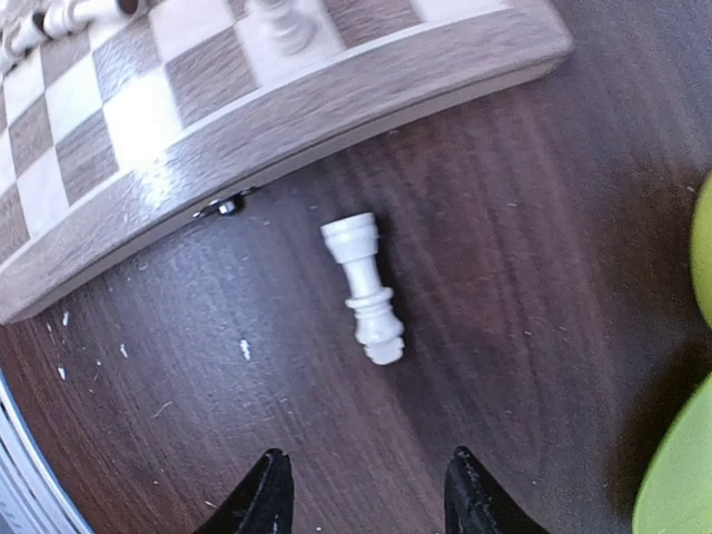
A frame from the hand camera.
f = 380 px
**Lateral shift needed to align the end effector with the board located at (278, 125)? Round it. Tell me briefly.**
About 1 inch to the left.

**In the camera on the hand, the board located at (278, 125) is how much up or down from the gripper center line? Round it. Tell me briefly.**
3 inches up in the tool frame.

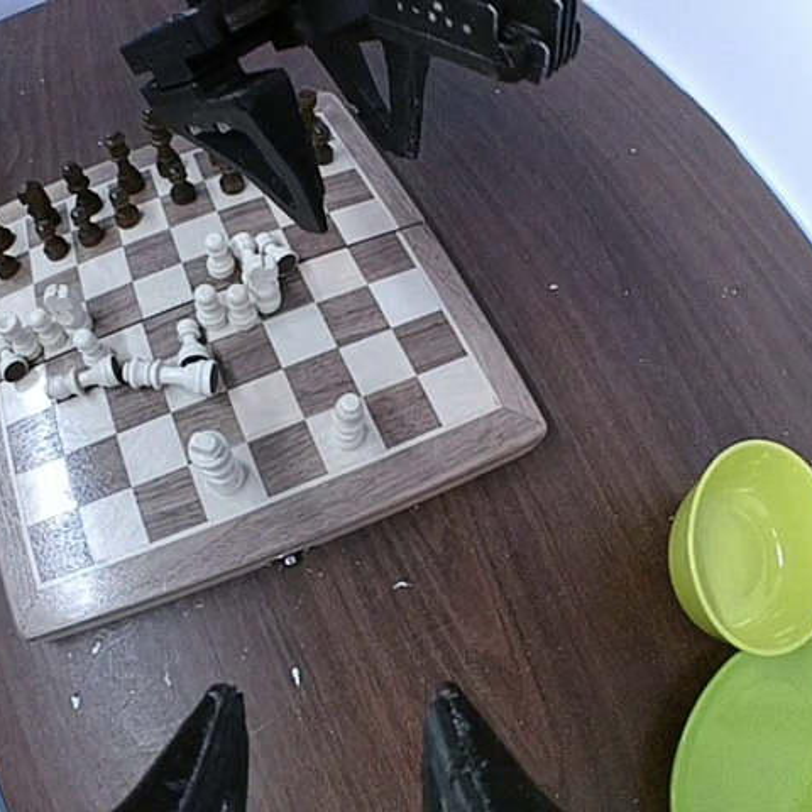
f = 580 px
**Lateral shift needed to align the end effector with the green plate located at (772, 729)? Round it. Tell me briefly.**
About 10 inches to the right.

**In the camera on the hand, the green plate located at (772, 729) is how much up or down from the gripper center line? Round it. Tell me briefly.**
7 inches down in the tool frame.

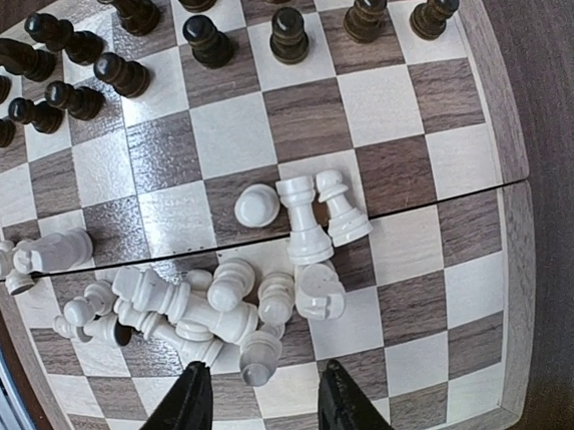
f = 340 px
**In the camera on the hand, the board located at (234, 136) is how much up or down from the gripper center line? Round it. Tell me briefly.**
2 inches up in the tool frame.

